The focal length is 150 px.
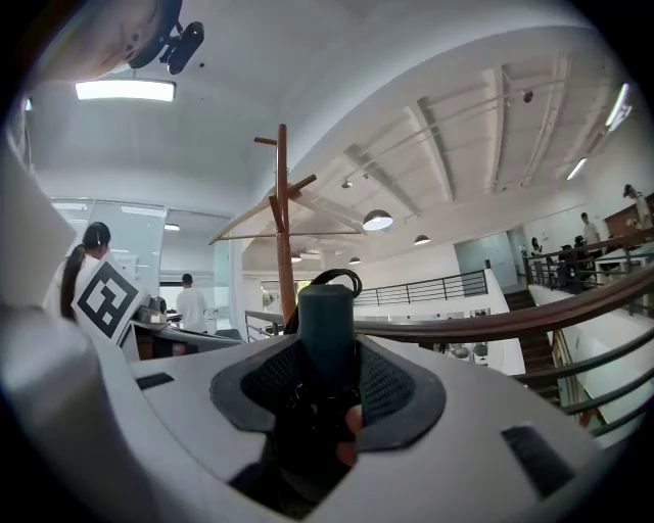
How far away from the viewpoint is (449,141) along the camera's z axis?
2.385 metres

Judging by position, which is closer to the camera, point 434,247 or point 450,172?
point 450,172

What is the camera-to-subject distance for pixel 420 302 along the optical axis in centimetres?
573.5

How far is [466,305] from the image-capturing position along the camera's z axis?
442.3 centimetres

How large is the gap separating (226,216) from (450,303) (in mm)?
7168

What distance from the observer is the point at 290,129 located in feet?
4.683

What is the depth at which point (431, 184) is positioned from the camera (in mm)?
3856

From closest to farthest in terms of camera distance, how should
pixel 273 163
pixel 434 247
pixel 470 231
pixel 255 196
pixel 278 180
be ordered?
1. pixel 278 180
2. pixel 273 163
3. pixel 255 196
4. pixel 470 231
5. pixel 434 247

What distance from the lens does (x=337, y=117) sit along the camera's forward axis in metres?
0.816

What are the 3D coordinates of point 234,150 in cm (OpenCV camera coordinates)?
(-165.4, -192.6, 211.6)

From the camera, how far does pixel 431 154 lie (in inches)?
110.58

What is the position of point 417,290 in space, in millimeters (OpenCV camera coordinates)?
(3719, 1275, 5906)

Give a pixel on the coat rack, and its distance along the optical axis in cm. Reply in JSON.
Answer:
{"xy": [282, 226], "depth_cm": 35.2}

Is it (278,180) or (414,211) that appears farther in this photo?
(414,211)

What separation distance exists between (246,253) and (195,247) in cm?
335.6

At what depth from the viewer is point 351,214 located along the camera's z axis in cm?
495.5

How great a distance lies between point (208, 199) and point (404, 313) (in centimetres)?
742.1

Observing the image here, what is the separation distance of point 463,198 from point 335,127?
6252mm
